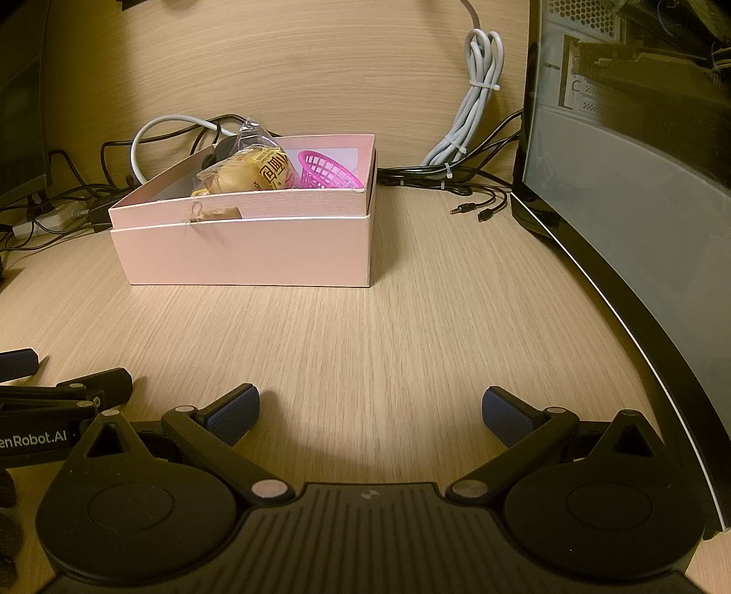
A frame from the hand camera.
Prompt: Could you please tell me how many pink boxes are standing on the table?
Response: There is one pink box on the table.

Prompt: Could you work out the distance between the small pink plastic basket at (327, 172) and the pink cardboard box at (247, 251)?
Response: about 6 inches

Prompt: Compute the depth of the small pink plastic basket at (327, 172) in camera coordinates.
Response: about 12 inches

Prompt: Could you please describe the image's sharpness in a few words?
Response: Mostly sharp and clear.

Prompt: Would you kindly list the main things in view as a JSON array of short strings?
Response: ["pink box", "wrapped yellow bun", "pink plastic basket", "bundled white cable", "black cables", "wooden table", "black gripper", "dark glossy panel"]

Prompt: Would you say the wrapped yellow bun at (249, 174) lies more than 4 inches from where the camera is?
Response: yes

